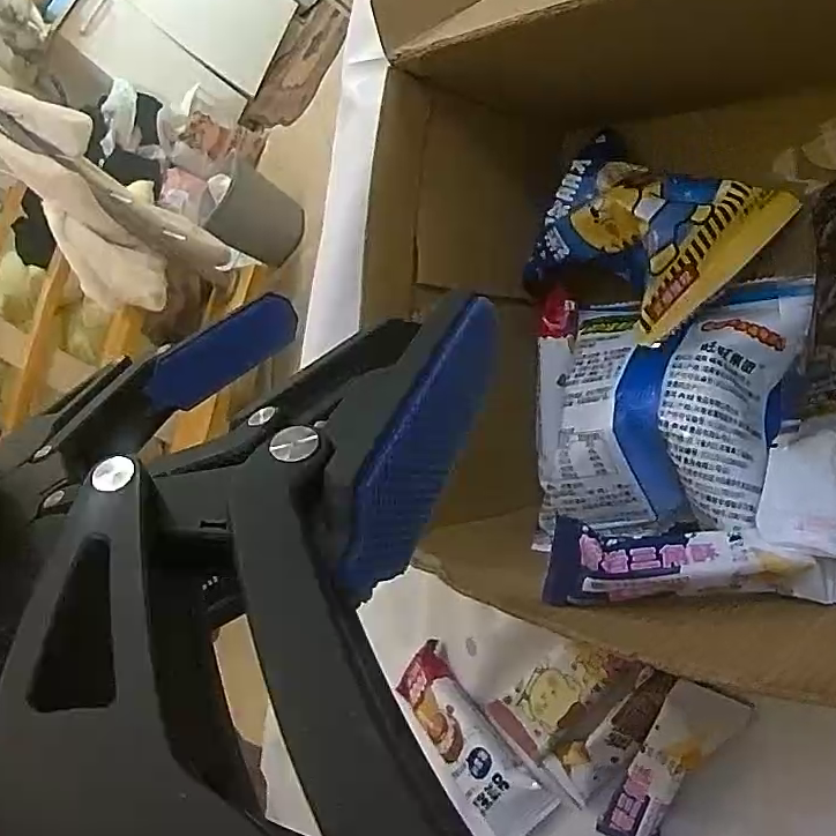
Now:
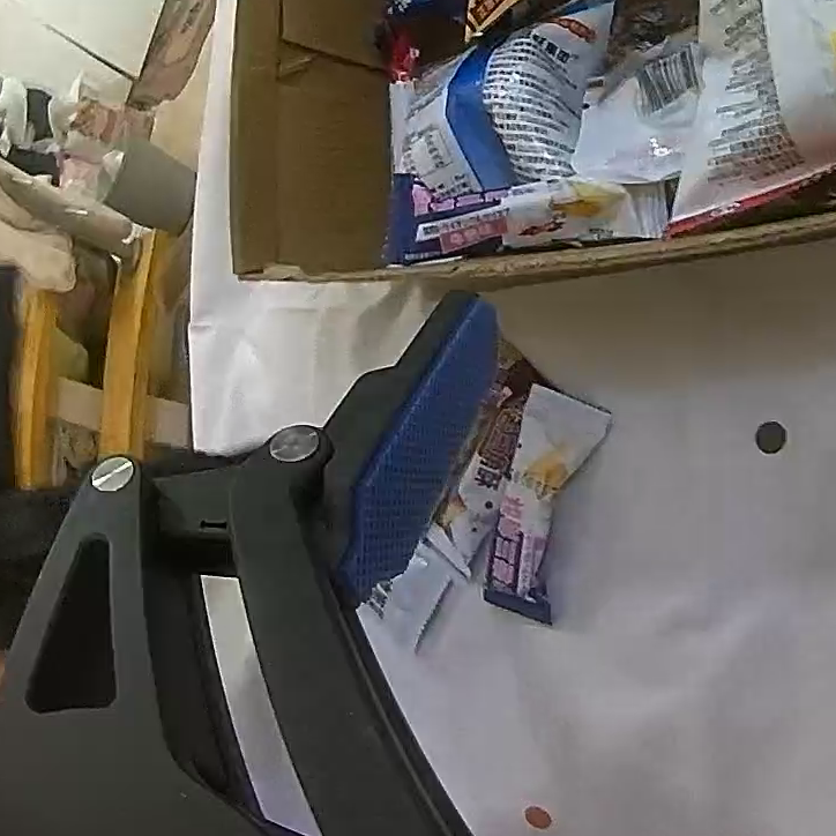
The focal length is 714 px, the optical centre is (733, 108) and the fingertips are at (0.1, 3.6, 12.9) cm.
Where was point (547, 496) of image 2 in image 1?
[679, 774]
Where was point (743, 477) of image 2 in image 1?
out of view
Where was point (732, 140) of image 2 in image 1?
out of view
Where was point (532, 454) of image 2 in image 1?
[670, 737]
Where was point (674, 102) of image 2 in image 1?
out of view
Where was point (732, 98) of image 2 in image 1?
out of view
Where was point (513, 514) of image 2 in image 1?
[641, 780]
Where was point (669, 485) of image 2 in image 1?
[801, 785]
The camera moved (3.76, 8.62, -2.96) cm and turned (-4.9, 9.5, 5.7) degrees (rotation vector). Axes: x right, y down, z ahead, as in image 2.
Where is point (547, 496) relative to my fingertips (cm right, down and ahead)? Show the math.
In image 1: (679, 774)
Lens distortion: too large to triangulate
Estimated depth ~ 20.8 cm
Right of the camera ~ -6.2 cm
Down from the camera ~ 13.0 cm
From the fingertips = (right, down, depth) - fingertips = (-6.2, 13.0, 20.8) - (0.1, 3.6, 12.9) = (-6.3, 9.4, 7.9) cm
Is that point where the fingertips would close? no
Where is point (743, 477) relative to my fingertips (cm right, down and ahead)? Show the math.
In image 1: out of view, so can't triangulate
Estimated depth ~ 20.3 cm
Right of the camera ~ 0.3 cm
Down from the camera ~ 11.6 cm
From the fingertips = (right, down, depth) - fingertips = (0.3, 11.6, 20.3) - (0.1, 3.6, 12.9) = (0.2, 8.0, 7.4) cm
Is that point where the fingertips would close? no
